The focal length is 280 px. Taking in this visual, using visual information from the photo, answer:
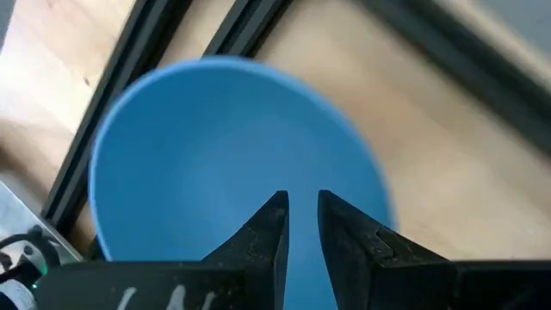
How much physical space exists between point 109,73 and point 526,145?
9.60 inches

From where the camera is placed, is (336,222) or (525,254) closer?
(336,222)

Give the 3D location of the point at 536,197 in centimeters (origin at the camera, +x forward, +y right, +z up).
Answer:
(14.9, 14.0, -2.2)

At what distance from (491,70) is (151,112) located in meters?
0.167

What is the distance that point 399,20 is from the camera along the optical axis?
139 millimetres

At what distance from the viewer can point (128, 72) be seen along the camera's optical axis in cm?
17.7

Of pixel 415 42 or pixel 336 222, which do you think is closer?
pixel 336 222

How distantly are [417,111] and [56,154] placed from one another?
264 mm

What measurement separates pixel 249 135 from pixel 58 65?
0.158 metres

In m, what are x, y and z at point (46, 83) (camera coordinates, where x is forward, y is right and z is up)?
(0.210, -0.176, 0.056)

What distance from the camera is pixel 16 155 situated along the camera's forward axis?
0.770ft

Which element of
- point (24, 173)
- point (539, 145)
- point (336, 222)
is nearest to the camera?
point (336, 222)

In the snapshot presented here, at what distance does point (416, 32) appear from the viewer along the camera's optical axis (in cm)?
13.8

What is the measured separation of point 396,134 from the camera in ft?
0.528

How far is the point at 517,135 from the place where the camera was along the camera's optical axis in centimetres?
14.0

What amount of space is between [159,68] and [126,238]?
0.109 metres

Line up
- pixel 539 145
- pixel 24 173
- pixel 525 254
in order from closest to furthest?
pixel 539 145 → pixel 525 254 → pixel 24 173

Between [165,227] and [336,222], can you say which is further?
[165,227]

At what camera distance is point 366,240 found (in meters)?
0.066

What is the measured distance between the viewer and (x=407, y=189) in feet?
0.545

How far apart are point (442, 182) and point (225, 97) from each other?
0.432 ft

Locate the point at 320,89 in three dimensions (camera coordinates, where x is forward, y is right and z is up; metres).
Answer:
(0.167, 0.026, 0.041)

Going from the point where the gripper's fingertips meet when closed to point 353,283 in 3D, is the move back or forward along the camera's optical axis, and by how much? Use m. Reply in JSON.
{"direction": "back", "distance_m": 0.041}

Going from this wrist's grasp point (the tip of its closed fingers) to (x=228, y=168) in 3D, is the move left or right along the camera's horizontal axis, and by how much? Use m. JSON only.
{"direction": "left", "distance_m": 0.042}

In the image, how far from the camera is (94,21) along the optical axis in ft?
0.613

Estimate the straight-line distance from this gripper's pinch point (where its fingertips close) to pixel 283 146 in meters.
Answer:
0.065

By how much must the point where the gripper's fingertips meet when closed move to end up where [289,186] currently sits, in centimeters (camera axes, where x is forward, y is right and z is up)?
(6.7, -0.3, 0.1)
